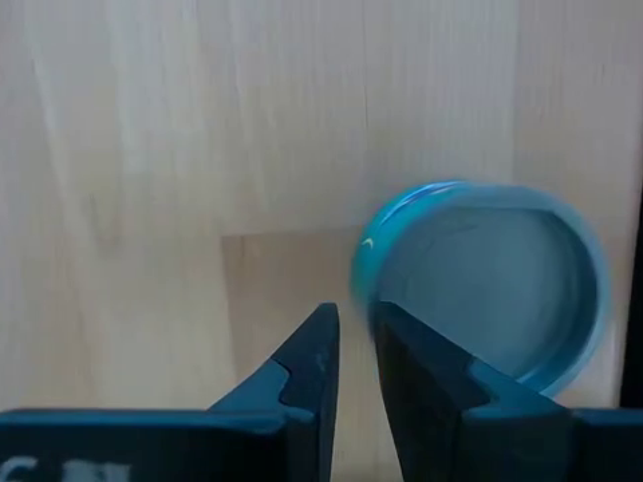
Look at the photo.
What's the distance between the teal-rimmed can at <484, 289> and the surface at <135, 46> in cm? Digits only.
12.7

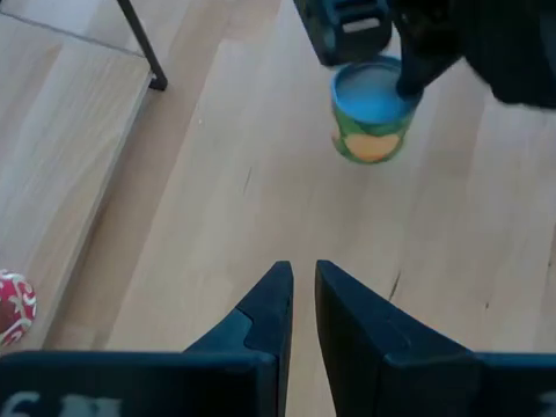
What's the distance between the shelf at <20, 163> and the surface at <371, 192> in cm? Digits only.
32.3

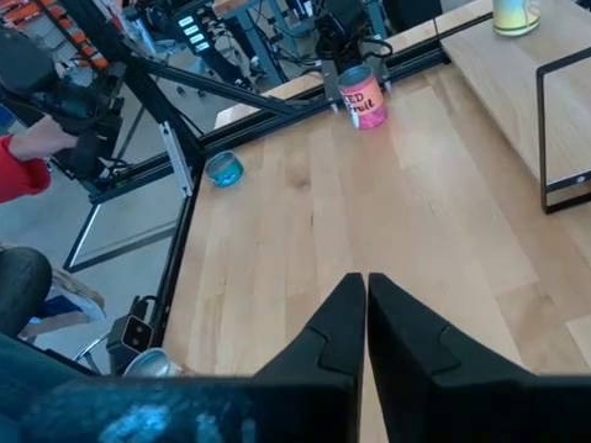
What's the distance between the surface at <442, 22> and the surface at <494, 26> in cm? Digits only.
19.7

